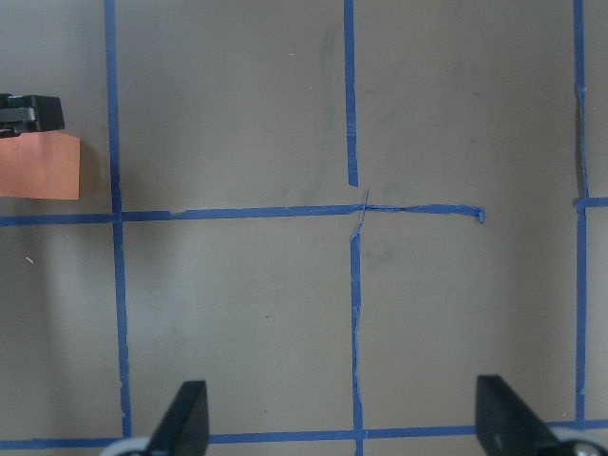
For alignment with the orange block located at (37, 166), is a rightward move of the end effector required? Reply YES or NO.

NO.

From the tips of the fingers, how far forward along the approach axis is the orange block located at (37, 166)?

That'd be 0.239m.

